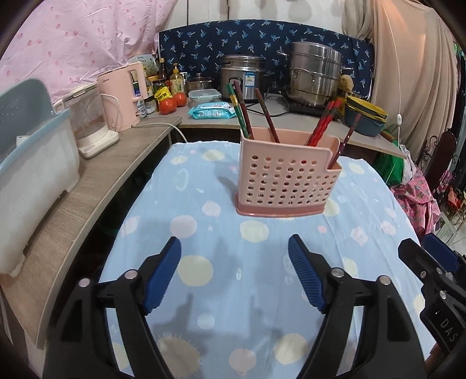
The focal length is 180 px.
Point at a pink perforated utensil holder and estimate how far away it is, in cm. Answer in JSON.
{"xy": [285, 179], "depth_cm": 27.7}
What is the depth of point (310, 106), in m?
0.736
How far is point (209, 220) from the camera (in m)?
0.311
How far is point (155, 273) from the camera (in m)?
0.069
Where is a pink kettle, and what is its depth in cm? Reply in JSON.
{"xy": [120, 100], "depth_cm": 48.4}
